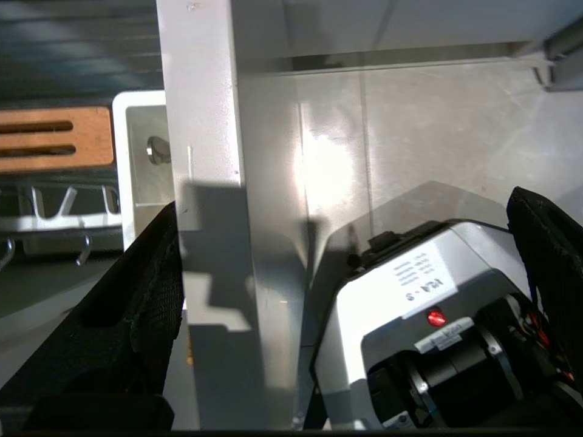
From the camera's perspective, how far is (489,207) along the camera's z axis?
32.65 inches

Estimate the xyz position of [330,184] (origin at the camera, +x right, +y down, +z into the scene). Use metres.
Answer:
(0.081, -0.072, 0.857)

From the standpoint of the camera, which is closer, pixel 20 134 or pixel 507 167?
pixel 20 134

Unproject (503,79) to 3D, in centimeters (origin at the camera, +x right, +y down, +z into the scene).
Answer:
(43.9, -28.9, 79.8)

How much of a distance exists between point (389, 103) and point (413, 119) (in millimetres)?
61

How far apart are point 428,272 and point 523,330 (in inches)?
7.71

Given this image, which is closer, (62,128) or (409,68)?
(62,128)

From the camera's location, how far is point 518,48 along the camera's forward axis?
0.79 m

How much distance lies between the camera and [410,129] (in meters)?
0.84

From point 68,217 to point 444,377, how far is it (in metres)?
0.59

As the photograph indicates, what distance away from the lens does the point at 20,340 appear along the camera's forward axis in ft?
1.20

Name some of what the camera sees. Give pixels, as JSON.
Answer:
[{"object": "spoon", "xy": [158, 150]}]

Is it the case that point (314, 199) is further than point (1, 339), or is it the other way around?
point (314, 199)

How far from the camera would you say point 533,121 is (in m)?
0.80

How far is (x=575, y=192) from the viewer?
812 millimetres

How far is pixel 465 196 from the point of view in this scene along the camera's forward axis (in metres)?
0.83

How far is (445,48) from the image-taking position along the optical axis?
2.641ft

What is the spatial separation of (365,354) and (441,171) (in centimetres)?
43.0
